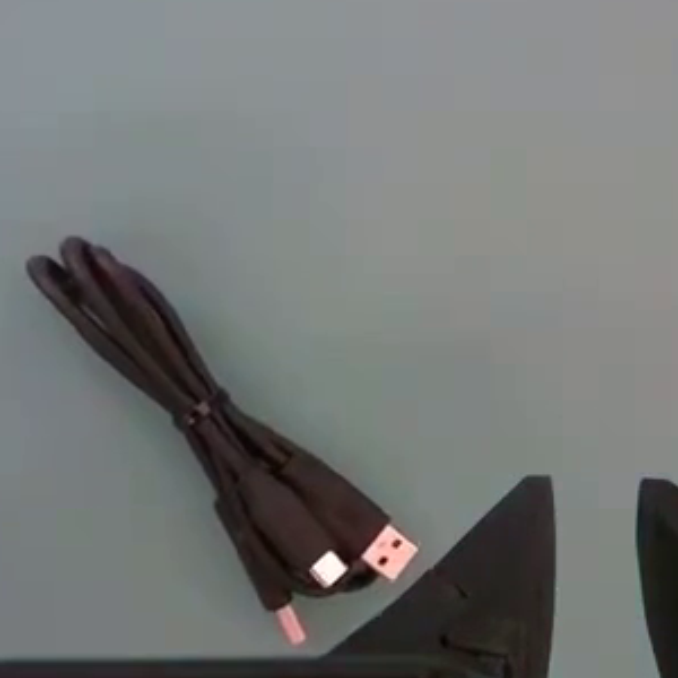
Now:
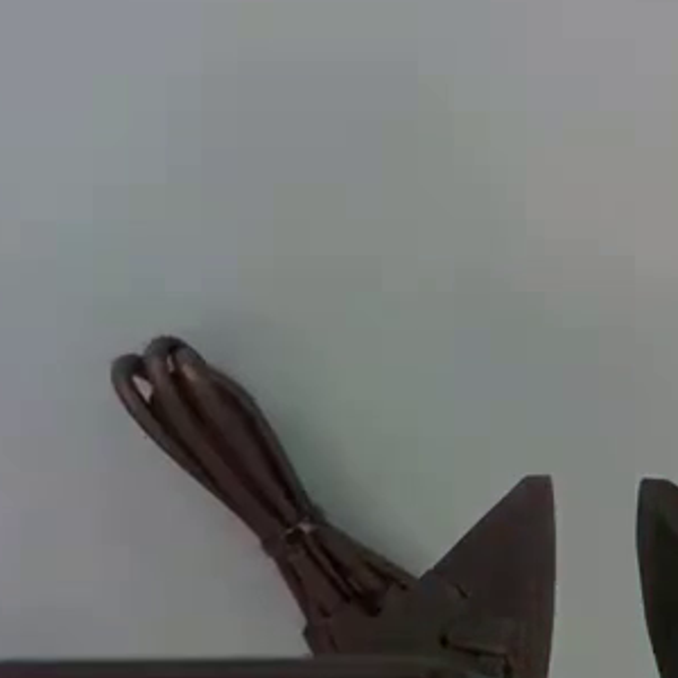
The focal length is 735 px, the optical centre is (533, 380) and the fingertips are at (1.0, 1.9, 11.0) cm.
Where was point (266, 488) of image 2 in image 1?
[176, 369]
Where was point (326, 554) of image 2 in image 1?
[232, 428]
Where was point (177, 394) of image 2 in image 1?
[95, 283]
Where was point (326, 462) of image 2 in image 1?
[230, 353]
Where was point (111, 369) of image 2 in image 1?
[26, 265]
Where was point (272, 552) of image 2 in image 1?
[183, 427]
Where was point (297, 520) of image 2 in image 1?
[204, 398]
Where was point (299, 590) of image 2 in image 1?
[207, 459]
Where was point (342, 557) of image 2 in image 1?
[249, 432]
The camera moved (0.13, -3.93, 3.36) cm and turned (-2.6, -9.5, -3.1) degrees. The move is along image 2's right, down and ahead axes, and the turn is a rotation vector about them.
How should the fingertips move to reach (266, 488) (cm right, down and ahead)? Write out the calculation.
Match in image 1: (176, 369)
Lens distortion: small
With the camera's turn undone = (176, 369) rotated by (2.6, 9.5, 3.1) degrees = (318, 322)
Disparity in y = 322 - 488 = -166 px
Pixels from centre = 322 - 380 = -58 px
Depth = (focal length · move down - pixels from centre · move ahead) / disparity = (735 · (-3.93) - (-58) · 3.36) / (-166) = (-2888.55 - (-194.88)) / (-166) = -2693.67 / (-166) = 16.2 cm
Right of the camera = (x - centre x) · depth / focal length = (266 - 533) · 16.2 / 735 = -5.9 cm
Down from the camera = (y - centre y) · depth / focal length = (488 - 380) · 16.2 / 735 = 2.4 cm
From the fingertips = (right, down, depth) - fingertips = (-5.9, 2.4, 16.2) - (1.0, 1.9, 11.0) = (-6.9, 0.5, 5.2) cm
Would closing now pinch that exact spot? no
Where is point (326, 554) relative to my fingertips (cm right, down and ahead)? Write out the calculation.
Match in image 1: (232, 428)
Lens distortion: small
With the camera's turn undone = (232, 428) rotated by (2.6, 9.5, 3.1) degrees = (366, 381)
Disparity in y = 381 - 554 = -173 px
Pixels from centre = 381 - 380 = 1 px
Depth = (focal length · move down - pixels from centre · move ahead) / disparity = (735 · (-3.93) - 1 · 3.36) / (-173) = (-2888.55 - 3.36) / (-173) = -2891.91 / (-173) = 16.7 cm
Right of the camera = (x - centre x) · depth / focal length = (326 - 533) · 16.7 / 735 = -4.7 cm
Down from the camera = (y - centre y) · depth / focal length = (554 - 380) · 16.7 / 735 = 4.0 cm
From the fingertips = (right, down, depth) - fingertips = (-4.7, 4.0, 16.7) - (1.0, 1.9, 11.0) = (-5.7, 2.1, 5.7) cm
Would closing now pinch that exact spot? no
